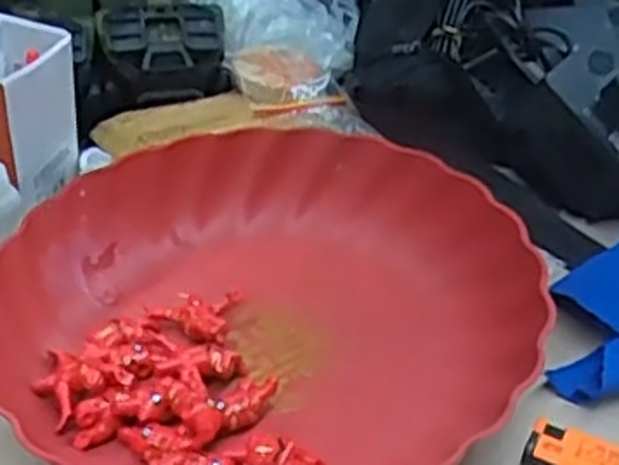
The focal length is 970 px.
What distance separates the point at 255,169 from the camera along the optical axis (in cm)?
52.7

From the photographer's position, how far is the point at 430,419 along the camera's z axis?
0.43 metres

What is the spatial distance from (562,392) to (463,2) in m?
0.29

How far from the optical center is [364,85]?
1.896 feet

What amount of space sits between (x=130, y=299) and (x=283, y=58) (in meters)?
0.20

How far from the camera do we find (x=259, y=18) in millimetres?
644

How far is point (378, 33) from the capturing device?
25.97 inches

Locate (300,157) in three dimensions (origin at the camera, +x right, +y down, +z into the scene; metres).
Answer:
(-0.005, -0.040, 0.526)

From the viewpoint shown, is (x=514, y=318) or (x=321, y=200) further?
(x=321, y=200)

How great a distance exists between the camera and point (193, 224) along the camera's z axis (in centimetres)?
52.5

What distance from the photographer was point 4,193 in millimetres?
480

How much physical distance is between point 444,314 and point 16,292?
20.5cm

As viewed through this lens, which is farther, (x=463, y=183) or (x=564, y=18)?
(x=564, y=18)

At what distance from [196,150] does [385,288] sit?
0.12m

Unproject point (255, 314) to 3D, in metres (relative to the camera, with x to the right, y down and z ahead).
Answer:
(-0.027, 0.041, 0.477)

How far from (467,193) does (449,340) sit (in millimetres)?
74

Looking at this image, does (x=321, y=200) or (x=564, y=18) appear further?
(x=564, y=18)

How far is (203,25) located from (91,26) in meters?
0.07

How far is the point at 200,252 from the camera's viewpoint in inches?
20.49

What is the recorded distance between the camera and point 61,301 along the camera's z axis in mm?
477

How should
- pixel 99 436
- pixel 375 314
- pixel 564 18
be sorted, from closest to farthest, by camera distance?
pixel 99 436, pixel 375 314, pixel 564 18

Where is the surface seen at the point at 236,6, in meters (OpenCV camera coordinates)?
(-0.049, -0.149, 0.660)

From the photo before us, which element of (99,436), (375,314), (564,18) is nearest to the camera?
(99,436)
